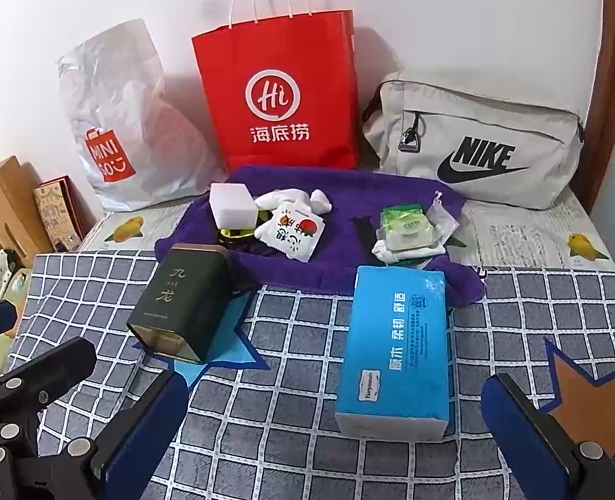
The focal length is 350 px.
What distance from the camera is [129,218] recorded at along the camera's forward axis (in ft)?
1.891

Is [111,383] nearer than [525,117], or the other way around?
[111,383]

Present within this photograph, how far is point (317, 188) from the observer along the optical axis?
1.757 ft

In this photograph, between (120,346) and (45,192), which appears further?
(45,192)

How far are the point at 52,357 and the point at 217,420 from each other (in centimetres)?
22.0

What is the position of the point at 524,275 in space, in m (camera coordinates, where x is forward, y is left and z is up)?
(0.353, -0.258, -0.027)

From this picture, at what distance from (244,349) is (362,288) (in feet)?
0.462

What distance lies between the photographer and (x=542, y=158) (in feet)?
1.389

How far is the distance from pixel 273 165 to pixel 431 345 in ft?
1.349

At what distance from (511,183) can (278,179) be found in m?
0.364

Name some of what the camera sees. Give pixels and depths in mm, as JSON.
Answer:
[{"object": "blue tissue pack", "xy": [398, 353], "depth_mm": 259}, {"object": "checked cloth", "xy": [328, 488], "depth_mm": 235}]

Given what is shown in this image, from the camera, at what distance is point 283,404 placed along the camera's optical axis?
29.8 cm

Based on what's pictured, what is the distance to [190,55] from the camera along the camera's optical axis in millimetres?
562

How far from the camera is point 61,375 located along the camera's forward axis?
0.105 metres

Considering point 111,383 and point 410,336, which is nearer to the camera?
point 410,336

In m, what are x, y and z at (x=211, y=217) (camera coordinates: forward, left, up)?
(0.481, 0.137, 0.048)

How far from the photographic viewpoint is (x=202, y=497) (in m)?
0.236

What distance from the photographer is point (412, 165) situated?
1.606 ft
